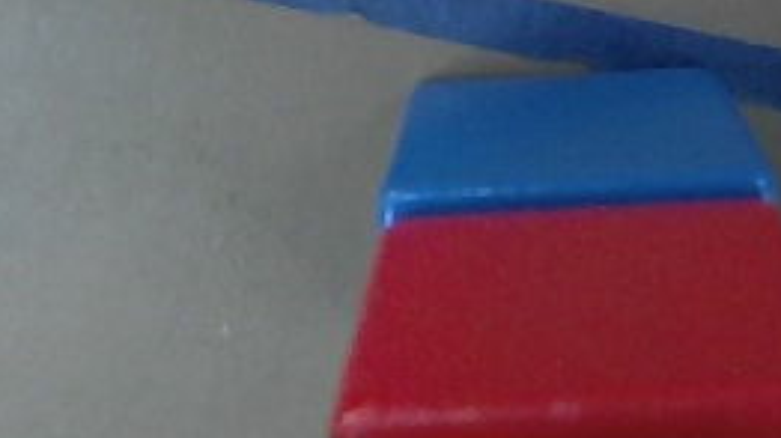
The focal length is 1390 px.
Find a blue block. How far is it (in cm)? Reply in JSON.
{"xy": [624, 138], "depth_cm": 18.4}
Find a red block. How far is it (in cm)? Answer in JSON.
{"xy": [606, 436], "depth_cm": 12.7}
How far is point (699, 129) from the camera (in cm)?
18.6
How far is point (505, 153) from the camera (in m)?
0.181
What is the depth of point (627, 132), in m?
0.186
